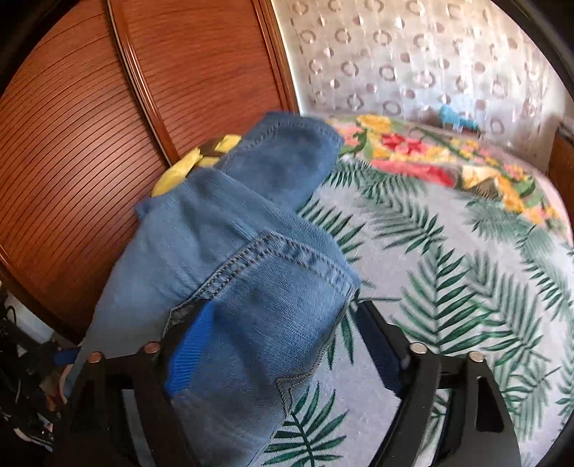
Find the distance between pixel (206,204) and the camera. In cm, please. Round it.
16
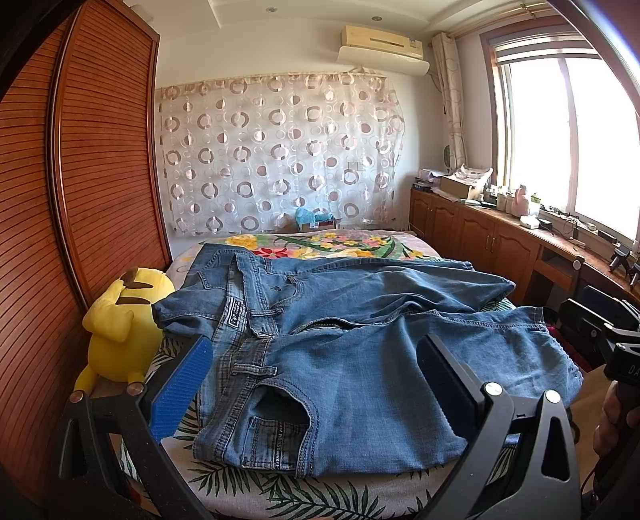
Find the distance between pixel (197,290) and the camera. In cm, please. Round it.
40
